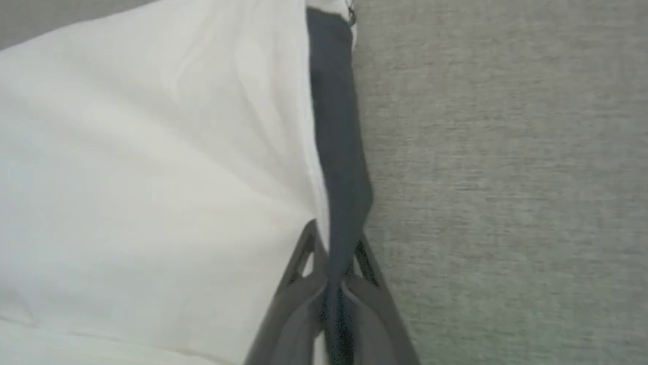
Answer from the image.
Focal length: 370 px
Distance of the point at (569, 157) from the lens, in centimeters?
Roughly 11.4 centimeters from the viewpoint.

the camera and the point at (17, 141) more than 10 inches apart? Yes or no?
no

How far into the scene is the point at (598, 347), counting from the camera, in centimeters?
It's 9.9 centimeters away.

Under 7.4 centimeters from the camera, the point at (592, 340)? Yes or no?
no

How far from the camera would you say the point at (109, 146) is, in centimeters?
Close to 16.2 centimeters.

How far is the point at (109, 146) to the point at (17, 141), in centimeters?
Around 5.7 centimeters, point to point.

